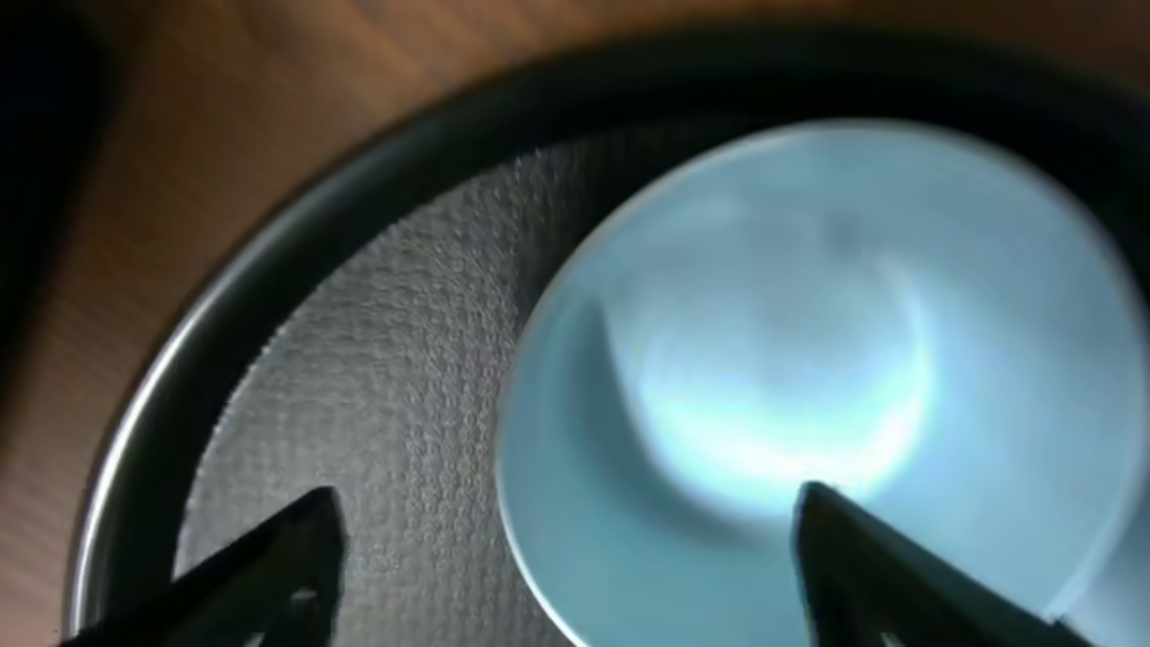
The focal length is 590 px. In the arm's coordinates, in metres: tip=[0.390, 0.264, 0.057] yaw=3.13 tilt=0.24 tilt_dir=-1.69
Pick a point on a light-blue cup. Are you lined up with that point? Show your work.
Light-blue cup: pixel (840, 315)
Where the gripper would land: (564, 420)
Offset right in the picture ≈ 0.069 m
Offset up in the picture ≈ 0.026 m
Picture right, in the arm's axes = (cos(yaw), sin(yaw)) = (cos(3.13), sin(3.13)) = (-1.000, 0.012)
Picture up, in the arm's axes = (-sin(yaw), cos(yaw)) = (-0.012, -1.000)
Move = offset right · picture right + offset up · picture up = 0.069 · (-1.000, 0.012) + 0.026 · (-0.012, -1.000) = (-0.069, -0.025) m
New position = tip + move = (0.390, 0.264) + (-0.069, -0.025) = (0.321, 0.239) m
Distance to move = √((-0.069)² + (-0.025)²) = 0.073 m
Lined up (within 0.02 m)? 0.073 ≥ 0.02, so no
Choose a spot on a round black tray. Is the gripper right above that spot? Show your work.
Round black tray: pixel (773, 74)
Where the gripper would land: (564, 420)
Offset right in the picture ≈ 0.046 m
Offset up in the picture ≈ 0.082 m
Picture right, in the arm's axes = (cos(yaw), sin(yaw)) = (cos(3.13), sin(3.13)) = (-1.000, 0.012)
Picture up, in the arm's axes = (-sin(yaw), cos(yaw)) = (-0.012, -1.000)
Move = offset right · picture right + offset up · picture up = 0.046 · (-1.000, 0.012) + 0.082 · (-0.012, -1.000) = (-0.047, -0.081) m
New position = tip + move = (0.390, 0.264) + (-0.047, -0.081) = (0.343, 0.183) m
Distance to move = √((-0.047)² + (-0.081)²) = 0.094 m
Lined up (within 0.02 m)? 0.094 ≥ 0.02, so no
